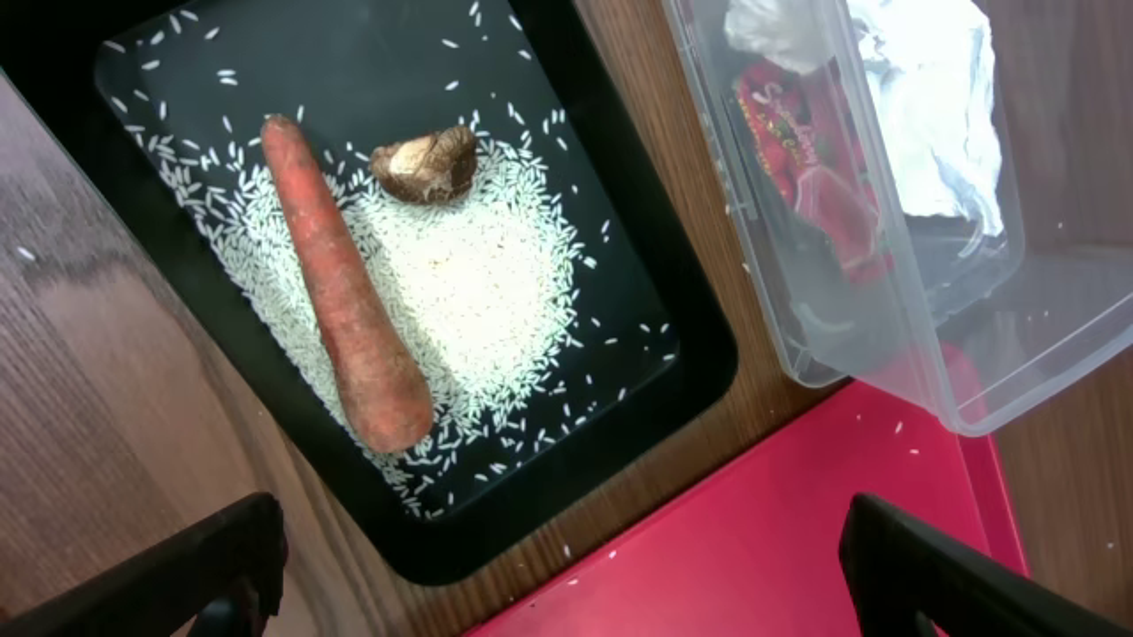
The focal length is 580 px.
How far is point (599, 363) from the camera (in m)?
0.298
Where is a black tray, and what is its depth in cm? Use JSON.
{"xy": [438, 549], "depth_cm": 27.0}
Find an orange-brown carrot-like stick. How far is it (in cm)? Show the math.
Position in the image: (383, 388)
Opposite edges: (294, 124), (402, 448)
Apparent size = √((402 − 294)² + (448 − 124)²) = 342 px
Physical size ≈ 13.8 cm
Distance from the camera = focal length × physical size / apparent size = 580 × 13.8 / 342 = 23.4 cm
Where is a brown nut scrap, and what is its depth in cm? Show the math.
Position in the image: (422, 167)
Opposite edges: (381, 183), (475, 158)
Apparent size = √((475 − 381)² + (183 − 158)²) = 97 px
Physical size ≈ 3.9 cm
Distance from the camera = focal length × physical size / apparent size = 580 × 3.9 / 97 = 23.3 cm
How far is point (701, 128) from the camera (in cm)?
29.4
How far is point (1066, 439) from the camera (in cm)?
42.3
